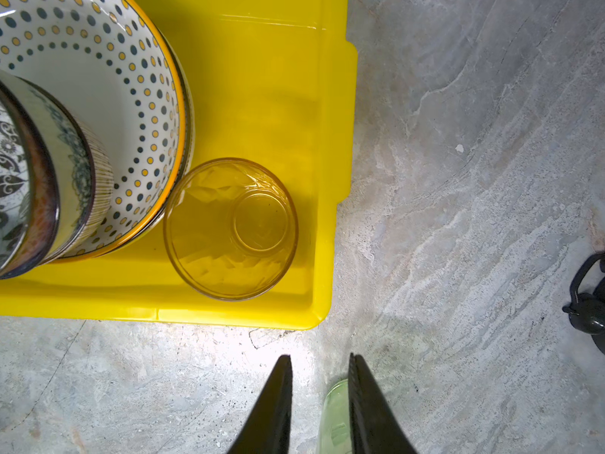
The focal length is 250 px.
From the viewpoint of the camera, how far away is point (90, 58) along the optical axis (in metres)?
0.215

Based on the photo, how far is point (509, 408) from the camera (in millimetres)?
262

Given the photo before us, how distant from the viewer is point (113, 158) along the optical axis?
0.730ft

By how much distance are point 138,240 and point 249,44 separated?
20.2 cm

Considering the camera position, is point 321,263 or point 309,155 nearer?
point 321,263

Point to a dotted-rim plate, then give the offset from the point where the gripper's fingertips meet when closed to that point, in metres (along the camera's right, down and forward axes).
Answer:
[123, 66], offset (-0.150, -0.170, 0.120)

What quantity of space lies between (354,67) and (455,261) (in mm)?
203

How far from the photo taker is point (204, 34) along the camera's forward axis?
240 millimetres

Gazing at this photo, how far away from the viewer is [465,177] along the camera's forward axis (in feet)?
0.807

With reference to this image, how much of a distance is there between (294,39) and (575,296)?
370mm

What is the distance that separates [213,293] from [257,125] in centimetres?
15.3

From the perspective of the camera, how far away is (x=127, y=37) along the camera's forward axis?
0.207m

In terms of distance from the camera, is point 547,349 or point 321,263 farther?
point 547,349

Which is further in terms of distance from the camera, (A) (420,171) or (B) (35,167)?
(A) (420,171)

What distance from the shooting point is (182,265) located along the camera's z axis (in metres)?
0.167

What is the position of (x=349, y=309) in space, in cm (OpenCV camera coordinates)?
(4.9, 7.9, 26.0)

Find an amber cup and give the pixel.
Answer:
(230,228)

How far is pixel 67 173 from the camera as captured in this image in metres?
0.146

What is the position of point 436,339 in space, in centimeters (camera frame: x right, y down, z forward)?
(14.0, 11.0, 25.9)
